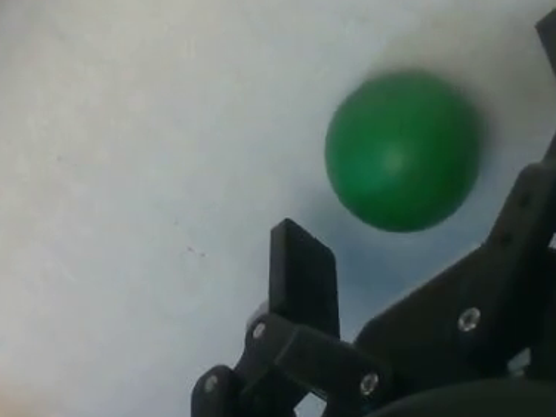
Question: 7.1 centimeters wide hole, the green ball at 401,144 pass or not
Answer: yes

Question: Could you estimate how far the green ball at 401,144 is from the camera? Tell me briefly.
Answer: The distance between the lens and the green ball at 401,144 is 23.2 centimeters.

